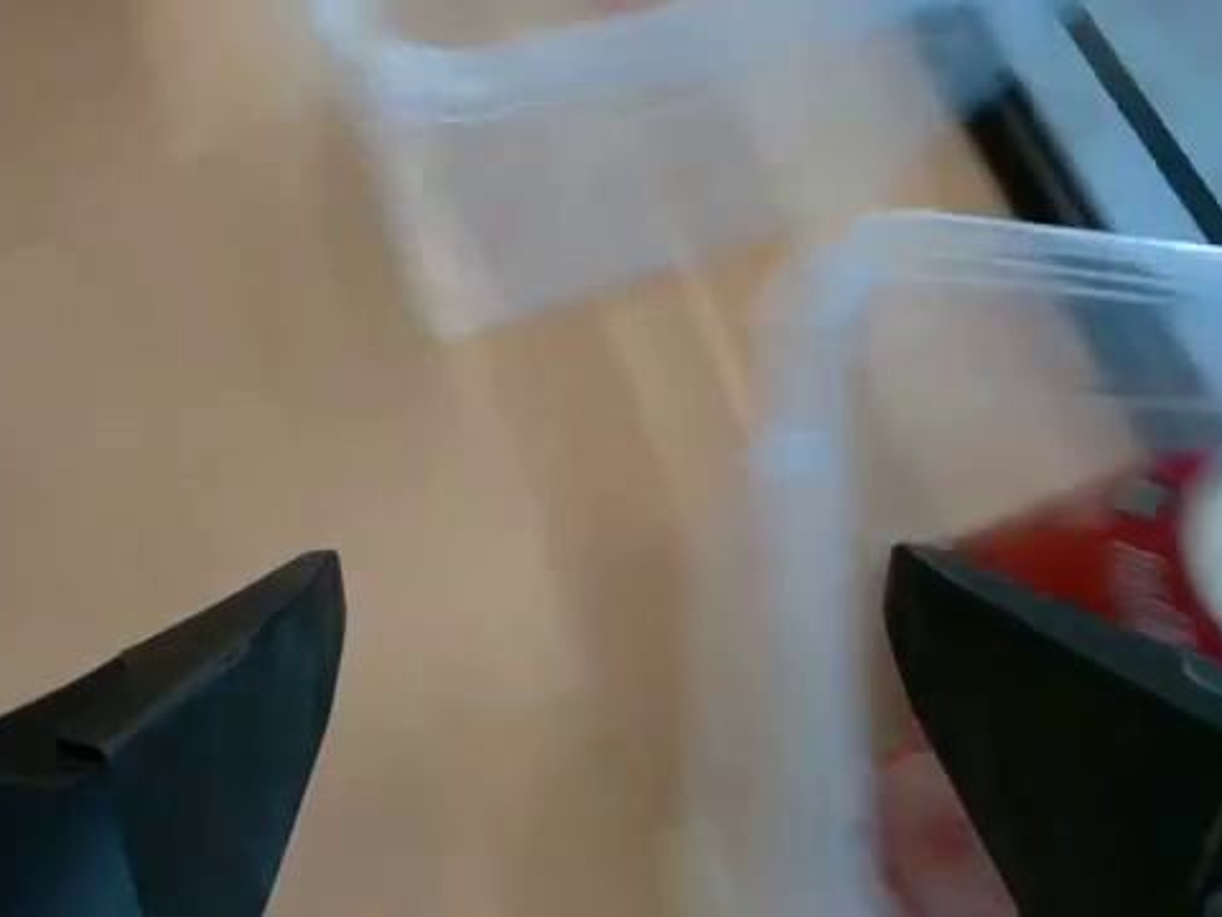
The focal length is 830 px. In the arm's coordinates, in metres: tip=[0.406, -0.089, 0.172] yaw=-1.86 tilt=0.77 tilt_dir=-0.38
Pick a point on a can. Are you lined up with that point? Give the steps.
Can: at (1197, 548)
Where the gripper would land if lowered straight down: (526, 729)
Error right in the picture ≈ 0.134 m
Error up in the picture ≈ 0.026 m
Picture right, in the arm's axes = (cos(yaw), sin(yaw)) = (cos(-1.86), sin(-1.86)) = (-0.285, -0.958)
Picture up, in the arm's axes = (-sin(yaw), cos(yaw)) = (0.958, -0.285)
Move = error right · picture right + error up · picture up = 0.134 · (-0.285, -0.958) + 0.026 · (0.958, -0.285) = (-0.013, -0.136) m
Target = tip + move = (0.406, -0.089) + (-0.013, -0.136) = (0.393, -0.225) m
Distance to move = √((-0.013)² + (-0.136)²) = 0.137 m
Lined up (within 0.02 m)? 0.137 ≥ 0.02, so no
